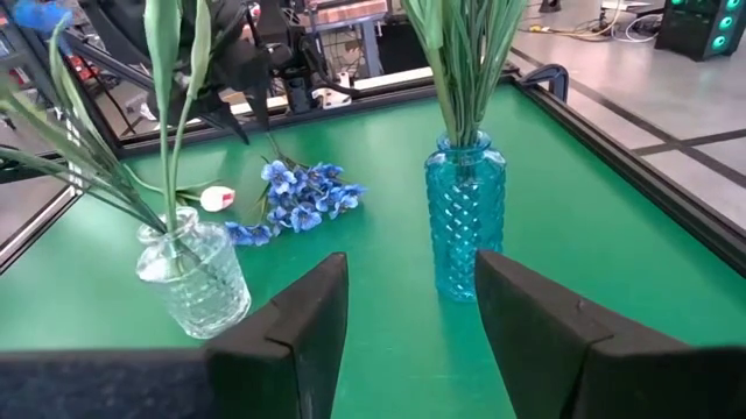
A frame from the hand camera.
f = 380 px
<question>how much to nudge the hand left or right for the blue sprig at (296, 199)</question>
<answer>0.10 metres to the left to line up with the blue sprig at (296, 199).</answer>
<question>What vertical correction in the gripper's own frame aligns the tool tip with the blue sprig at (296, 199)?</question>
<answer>The gripper's vertical error to the blue sprig at (296, 199), expressed in its own frame, is 0.09 metres down.</answer>
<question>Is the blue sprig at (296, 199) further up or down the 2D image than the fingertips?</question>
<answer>In the 2D image, the blue sprig at (296, 199) appears further up.</answer>
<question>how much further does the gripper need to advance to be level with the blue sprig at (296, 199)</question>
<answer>That'd be 0.31 metres.</answer>
